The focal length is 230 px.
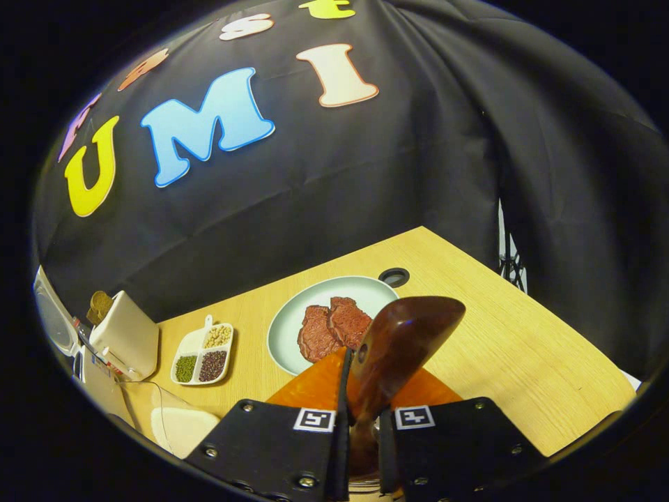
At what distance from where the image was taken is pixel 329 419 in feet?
0.201

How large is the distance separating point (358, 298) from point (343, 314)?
0.151ft

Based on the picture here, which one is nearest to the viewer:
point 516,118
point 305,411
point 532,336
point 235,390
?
point 305,411

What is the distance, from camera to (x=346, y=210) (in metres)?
0.555

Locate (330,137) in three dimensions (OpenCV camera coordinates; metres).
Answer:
(-0.018, -0.317, 0.487)

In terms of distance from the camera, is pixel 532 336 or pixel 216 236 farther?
pixel 216 236

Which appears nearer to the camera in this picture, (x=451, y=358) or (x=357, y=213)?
(x=451, y=358)

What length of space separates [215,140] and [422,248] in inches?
22.25

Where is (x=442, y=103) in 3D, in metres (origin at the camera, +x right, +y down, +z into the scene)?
(0.272, -0.461, 0.429)

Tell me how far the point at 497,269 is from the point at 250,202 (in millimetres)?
789

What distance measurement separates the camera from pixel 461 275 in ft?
0.990

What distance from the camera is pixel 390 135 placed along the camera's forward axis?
1.610 ft

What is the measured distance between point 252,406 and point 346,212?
527mm

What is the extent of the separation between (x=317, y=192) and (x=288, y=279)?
0.243m

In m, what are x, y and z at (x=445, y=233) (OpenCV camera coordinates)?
(0.309, -0.058, 0.571)

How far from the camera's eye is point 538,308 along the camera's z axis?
0.185m

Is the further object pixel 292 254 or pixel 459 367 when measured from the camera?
pixel 292 254

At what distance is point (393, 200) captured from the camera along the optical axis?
21.94 inches

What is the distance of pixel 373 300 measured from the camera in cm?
30.4

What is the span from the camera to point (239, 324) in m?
0.374

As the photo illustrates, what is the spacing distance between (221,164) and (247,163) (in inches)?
2.68

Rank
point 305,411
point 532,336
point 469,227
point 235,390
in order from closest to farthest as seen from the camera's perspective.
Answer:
point 305,411 < point 532,336 < point 235,390 < point 469,227

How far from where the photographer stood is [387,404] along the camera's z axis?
7.2 centimetres
